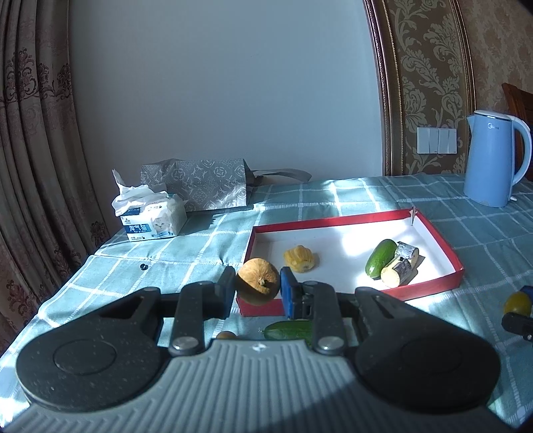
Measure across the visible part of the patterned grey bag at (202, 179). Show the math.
Physical size: about 12.4 cm
Edge pixels: (202, 159), (202, 210)
Size in pixels = 210 - 159 = 51 px
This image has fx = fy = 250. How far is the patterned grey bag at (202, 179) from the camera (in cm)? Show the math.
Distance = focal length * physical size / size in pixels = 250 * 12.4 / 51 = 60.8 cm
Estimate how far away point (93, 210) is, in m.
1.020
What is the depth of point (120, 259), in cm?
45.6
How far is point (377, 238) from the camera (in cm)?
39.3
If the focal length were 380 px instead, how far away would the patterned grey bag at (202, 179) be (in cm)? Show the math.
Distance = focal length * physical size / size in pixels = 380 * 12.4 / 51 = 92.4 cm
